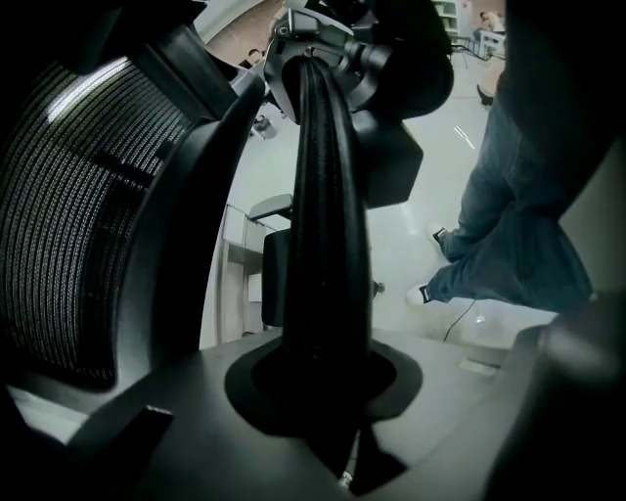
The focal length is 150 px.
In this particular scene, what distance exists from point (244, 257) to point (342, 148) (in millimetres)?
1026

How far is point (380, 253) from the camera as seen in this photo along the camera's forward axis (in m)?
0.98

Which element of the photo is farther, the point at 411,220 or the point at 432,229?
the point at 411,220

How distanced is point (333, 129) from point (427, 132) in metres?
1.82

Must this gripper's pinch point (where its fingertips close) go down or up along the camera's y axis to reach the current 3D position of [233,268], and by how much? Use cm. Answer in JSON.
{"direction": "down", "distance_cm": 8.0}

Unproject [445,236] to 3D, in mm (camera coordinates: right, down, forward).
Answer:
(784, -85, 725)

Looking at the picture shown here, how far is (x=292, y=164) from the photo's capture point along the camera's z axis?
1563 mm

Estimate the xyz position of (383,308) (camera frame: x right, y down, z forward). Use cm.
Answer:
(44.5, 38.1, 88.0)

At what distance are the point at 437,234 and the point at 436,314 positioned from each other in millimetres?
506

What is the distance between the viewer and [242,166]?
216.4 cm

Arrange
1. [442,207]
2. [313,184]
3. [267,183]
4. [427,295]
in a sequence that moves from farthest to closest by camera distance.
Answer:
[267,183] → [442,207] → [427,295] → [313,184]

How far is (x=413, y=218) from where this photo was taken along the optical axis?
0.94 m

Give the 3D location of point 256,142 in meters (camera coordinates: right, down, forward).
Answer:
(-1.082, -1.989, 2.263)

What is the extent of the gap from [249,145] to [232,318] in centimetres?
298.1

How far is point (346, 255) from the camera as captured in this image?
64 mm

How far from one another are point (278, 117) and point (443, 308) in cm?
369.4

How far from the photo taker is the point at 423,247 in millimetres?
866

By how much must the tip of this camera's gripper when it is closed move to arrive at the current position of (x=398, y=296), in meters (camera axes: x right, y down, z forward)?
(0.527, 0.248, 0.751)

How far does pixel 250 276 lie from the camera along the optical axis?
1064 mm

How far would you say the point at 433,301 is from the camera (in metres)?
0.75

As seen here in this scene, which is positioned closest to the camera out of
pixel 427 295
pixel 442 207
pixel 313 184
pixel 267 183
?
pixel 313 184

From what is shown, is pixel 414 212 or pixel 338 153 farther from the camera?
pixel 414 212

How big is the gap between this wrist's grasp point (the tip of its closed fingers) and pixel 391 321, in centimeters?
96.0

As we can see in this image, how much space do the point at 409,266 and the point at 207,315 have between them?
3.857ft

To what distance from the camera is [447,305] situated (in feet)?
2.32

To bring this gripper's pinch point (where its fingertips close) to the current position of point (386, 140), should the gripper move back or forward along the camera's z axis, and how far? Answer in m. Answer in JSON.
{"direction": "back", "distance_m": 0.032}

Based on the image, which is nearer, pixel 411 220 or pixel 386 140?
pixel 386 140
